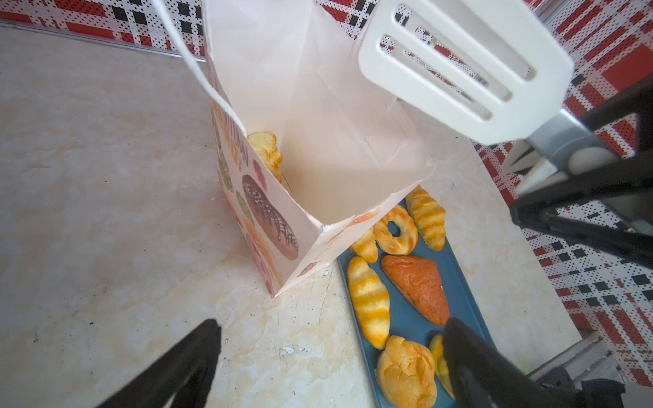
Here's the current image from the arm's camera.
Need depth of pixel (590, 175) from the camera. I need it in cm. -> 10.2 centimeters.
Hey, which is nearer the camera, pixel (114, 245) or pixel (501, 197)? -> Pixel (114, 245).
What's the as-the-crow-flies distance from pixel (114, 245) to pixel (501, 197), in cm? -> 89.0 centimeters.
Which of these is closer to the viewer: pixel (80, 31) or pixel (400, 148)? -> Pixel (400, 148).
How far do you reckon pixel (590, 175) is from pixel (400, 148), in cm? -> 12.2 centimeters.
